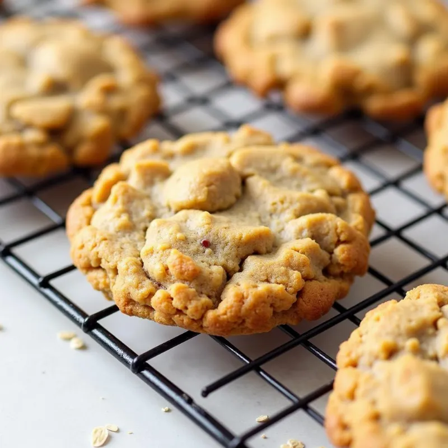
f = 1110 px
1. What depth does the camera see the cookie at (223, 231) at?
0.28 meters
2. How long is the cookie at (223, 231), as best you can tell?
0.08 meters
